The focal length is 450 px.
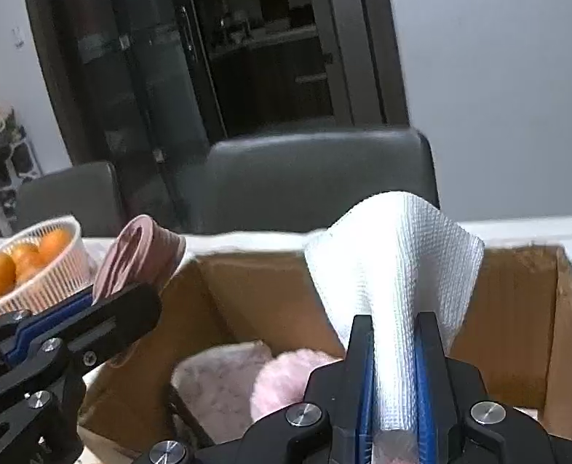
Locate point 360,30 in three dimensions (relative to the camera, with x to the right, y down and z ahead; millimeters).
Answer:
(211, -627, 1283)

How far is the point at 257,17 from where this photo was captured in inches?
137.85

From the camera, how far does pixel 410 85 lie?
3.963 feet

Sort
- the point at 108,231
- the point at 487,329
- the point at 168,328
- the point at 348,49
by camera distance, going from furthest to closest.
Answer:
the point at 348,49
the point at 108,231
the point at 168,328
the point at 487,329

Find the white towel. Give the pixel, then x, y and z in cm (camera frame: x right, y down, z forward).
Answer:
(396,272), at (3.1, 1.2, 12.4)

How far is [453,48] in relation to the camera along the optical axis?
110.1 centimetres

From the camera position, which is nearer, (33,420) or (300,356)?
(33,420)

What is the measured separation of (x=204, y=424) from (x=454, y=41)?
3.814 ft

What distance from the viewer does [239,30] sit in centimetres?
355.2

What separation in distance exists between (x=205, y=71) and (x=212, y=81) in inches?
1.85

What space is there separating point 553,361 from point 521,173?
116.5 centimetres

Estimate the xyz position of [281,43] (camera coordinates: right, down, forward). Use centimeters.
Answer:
(-8.4, -143.2, 323.8)

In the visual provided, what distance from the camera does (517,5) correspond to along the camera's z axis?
0.964 meters

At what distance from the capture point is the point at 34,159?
2032 mm

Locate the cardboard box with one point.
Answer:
(560,326)

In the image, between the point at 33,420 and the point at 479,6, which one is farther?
the point at 479,6

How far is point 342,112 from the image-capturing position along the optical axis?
5.224ft

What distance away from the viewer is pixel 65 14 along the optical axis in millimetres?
1678

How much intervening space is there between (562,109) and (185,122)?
1.367 meters
